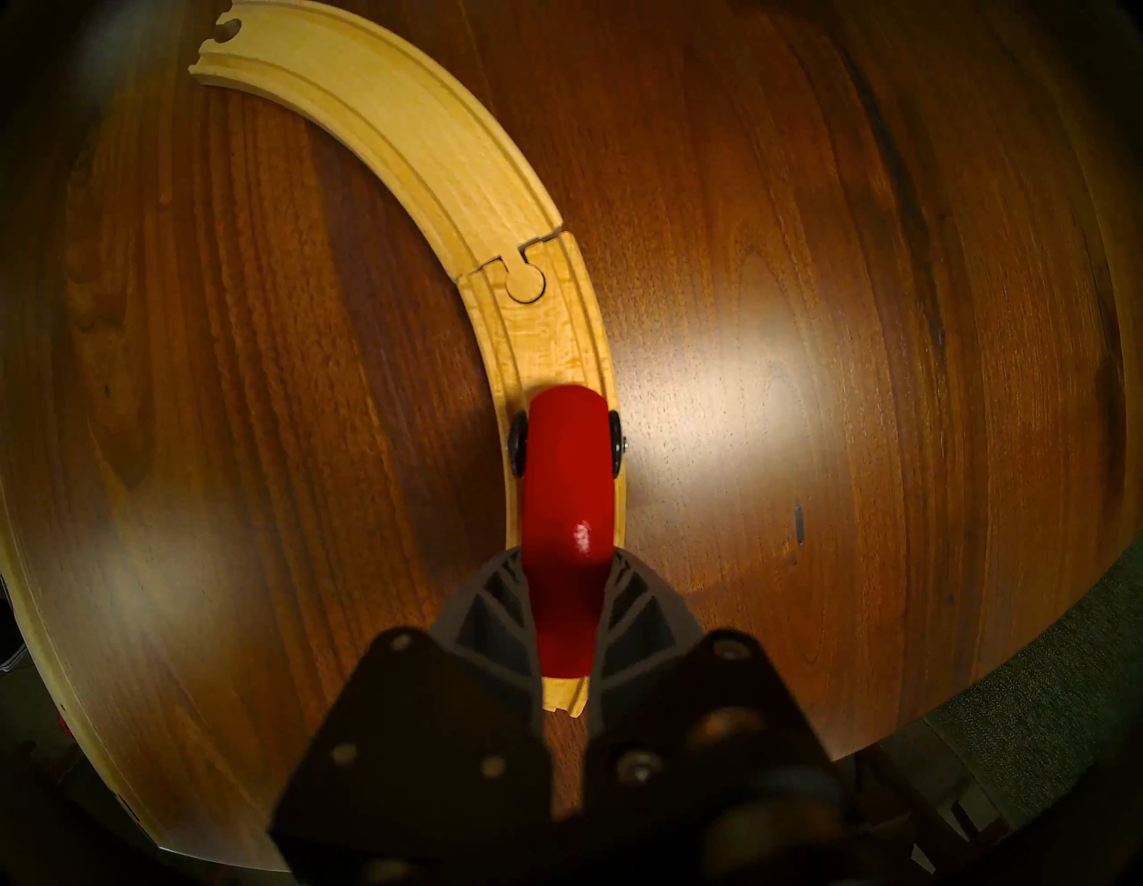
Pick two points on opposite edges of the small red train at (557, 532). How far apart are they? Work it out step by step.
Physical span ≈ 2.4 cm
Edges: (522, 536), (614, 527)
Apparent span = √((614 - 522)² + (536 - 527)²) = 92 px
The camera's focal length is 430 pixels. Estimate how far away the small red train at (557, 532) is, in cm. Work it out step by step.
Depth = focal length × physical span / apparent span = 430 × 2.4 / 92 = 11.2 cm
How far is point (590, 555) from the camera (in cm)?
10.7
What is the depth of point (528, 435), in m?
0.117
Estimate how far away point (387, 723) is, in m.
0.058
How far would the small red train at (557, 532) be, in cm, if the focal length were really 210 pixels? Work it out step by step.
Depth = focal length × physical span / apparent span = 210 × 2.4 / 92 = 5.5 cm
